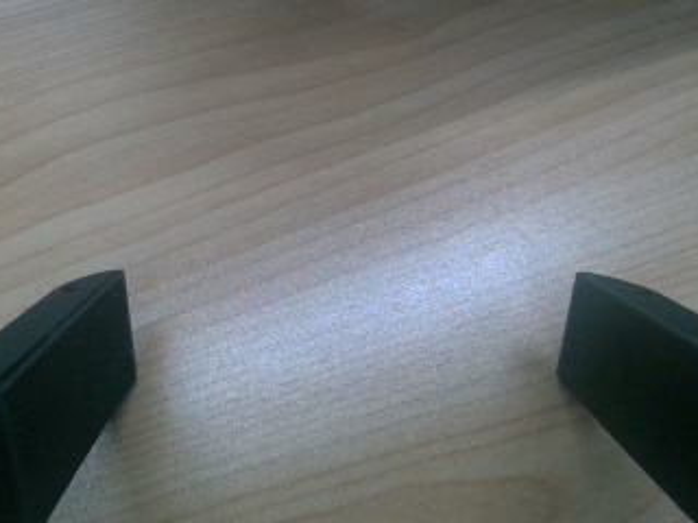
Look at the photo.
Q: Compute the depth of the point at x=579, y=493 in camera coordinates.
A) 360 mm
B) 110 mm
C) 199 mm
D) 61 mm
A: B
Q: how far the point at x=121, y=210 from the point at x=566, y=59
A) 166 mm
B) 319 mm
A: A
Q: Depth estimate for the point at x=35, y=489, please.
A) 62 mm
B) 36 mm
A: A
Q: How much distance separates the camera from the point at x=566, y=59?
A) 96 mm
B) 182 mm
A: B
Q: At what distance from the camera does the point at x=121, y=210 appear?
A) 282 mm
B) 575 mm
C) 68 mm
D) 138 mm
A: D
